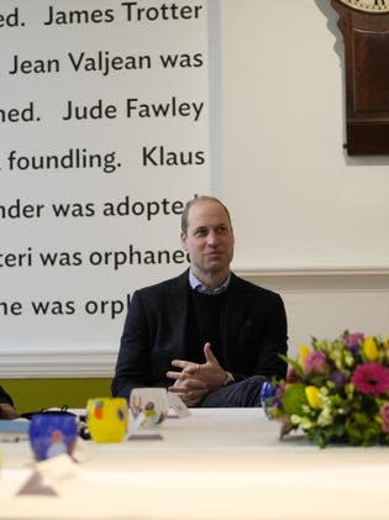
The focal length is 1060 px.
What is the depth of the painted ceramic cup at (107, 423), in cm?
235.4
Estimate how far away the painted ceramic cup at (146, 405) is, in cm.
272.7
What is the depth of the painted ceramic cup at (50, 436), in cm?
194.1
